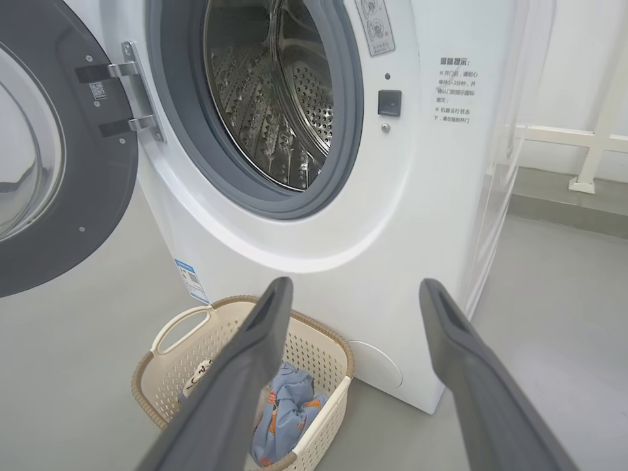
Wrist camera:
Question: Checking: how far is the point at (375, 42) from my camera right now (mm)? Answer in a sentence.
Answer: In this image, the depth of the point at (375, 42) is roughly 265 mm.

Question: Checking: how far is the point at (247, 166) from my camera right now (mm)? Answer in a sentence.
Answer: In this image, the depth of the point at (247, 166) is roughly 527 mm.

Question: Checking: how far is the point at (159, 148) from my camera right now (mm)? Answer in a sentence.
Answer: In this image, the depth of the point at (159, 148) is roughly 534 mm.

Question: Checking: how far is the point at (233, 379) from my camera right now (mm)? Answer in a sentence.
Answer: In this image, the depth of the point at (233, 379) is roughly 66 mm.

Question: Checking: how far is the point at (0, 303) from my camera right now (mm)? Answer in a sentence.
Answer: In this image, the depth of the point at (0, 303) is roughly 847 mm.

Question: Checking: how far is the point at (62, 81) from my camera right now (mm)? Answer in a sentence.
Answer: In this image, the depth of the point at (62, 81) is roughly 418 mm.

